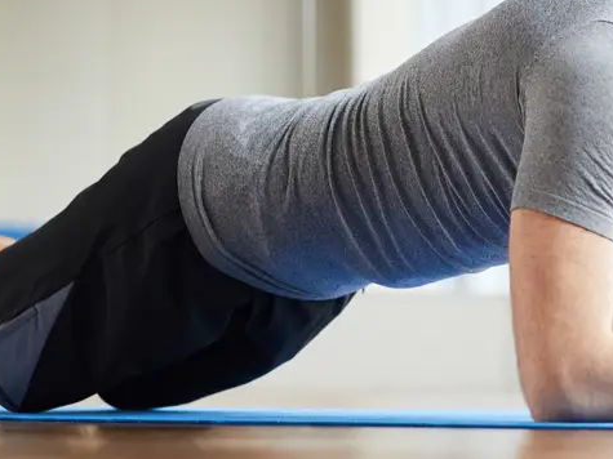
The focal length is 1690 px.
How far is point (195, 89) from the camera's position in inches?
226

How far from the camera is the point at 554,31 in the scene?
1.70 m

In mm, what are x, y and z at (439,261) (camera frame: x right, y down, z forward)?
(156, 37, 1977)

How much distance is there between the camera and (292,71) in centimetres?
577

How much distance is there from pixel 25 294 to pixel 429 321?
12.2ft

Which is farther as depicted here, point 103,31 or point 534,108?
point 103,31

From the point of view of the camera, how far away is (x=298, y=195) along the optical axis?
1937 mm

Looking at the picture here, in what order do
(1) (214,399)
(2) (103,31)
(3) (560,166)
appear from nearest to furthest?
(3) (560,166) → (1) (214,399) → (2) (103,31)

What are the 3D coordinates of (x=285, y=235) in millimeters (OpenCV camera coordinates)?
(-24, 7, 1967)

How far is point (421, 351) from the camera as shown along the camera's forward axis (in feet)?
18.8

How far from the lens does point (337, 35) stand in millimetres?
5760

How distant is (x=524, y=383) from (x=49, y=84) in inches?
165

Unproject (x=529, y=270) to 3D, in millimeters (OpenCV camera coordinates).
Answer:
(215, 39, 1618)

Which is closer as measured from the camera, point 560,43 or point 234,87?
point 560,43

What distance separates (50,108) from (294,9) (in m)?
0.89

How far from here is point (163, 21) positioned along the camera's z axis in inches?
225

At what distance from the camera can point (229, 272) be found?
6.83 feet

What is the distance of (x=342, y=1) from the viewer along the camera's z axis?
5.77 m

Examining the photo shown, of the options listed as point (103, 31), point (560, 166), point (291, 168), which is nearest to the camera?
point (560, 166)

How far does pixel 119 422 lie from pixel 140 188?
29 cm

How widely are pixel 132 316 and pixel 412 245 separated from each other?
1.22ft

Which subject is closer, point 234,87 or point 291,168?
point 291,168

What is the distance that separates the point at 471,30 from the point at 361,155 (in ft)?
0.61
